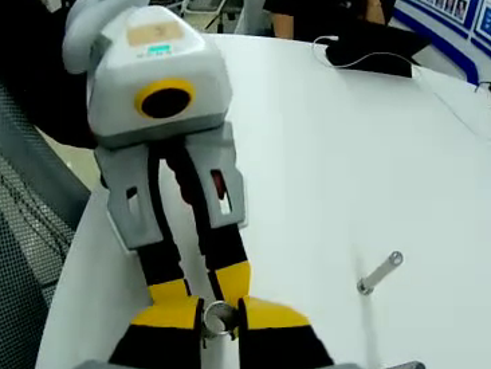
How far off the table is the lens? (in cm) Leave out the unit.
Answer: 22.3
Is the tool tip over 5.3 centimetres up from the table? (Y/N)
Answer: Y
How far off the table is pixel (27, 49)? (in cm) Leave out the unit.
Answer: 15.6
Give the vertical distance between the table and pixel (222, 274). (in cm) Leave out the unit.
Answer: 7.6
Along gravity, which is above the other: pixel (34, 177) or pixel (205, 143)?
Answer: pixel (205, 143)
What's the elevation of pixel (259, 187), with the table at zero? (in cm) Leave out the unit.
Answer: 0.0
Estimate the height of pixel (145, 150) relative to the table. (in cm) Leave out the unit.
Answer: 11.6
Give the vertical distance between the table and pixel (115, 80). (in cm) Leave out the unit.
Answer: 17.2
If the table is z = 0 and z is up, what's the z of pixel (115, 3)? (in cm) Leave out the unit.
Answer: 19.7
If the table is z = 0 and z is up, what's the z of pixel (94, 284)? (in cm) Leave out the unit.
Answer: 0.0
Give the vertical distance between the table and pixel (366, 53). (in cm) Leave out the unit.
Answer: 3.8
